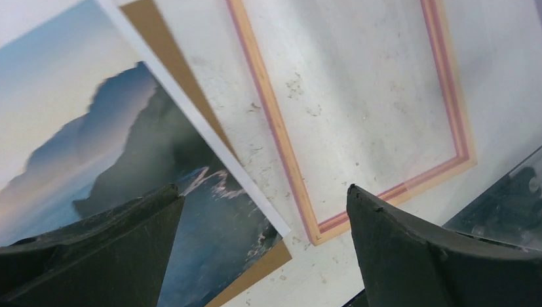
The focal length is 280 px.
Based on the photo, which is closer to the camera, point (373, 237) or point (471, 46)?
point (373, 237)

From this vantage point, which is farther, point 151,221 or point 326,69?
point 326,69

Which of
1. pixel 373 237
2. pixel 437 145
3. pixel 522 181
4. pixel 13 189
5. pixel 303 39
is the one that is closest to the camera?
pixel 373 237

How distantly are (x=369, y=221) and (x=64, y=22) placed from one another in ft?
1.284

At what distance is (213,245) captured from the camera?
0.392 metres

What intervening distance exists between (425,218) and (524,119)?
0.294 meters

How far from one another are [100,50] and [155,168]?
15.5cm

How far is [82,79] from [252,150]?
22.5 cm

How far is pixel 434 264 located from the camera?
6.6cm

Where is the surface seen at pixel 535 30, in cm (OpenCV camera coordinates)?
(50.9, -23.6, 54.2)

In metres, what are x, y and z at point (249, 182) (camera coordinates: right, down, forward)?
(-0.030, 0.040, 0.399)

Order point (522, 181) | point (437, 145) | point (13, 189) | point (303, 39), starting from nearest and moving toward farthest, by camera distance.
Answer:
point (13, 189)
point (303, 39)
point (437, 145)
point (522, 181)

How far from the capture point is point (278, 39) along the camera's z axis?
403mm

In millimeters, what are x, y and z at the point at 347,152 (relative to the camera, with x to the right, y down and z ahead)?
(120, -1, 446)

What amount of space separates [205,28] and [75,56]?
157mm

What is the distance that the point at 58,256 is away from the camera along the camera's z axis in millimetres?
65

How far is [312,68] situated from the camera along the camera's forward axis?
42.1cm

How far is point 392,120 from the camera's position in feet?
1.528

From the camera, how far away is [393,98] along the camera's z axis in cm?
46.4

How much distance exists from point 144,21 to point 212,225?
0.902 ft

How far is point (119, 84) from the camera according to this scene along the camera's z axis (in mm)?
346

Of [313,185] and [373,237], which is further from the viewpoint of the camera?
[313,185]

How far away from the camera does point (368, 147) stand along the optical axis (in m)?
0.457
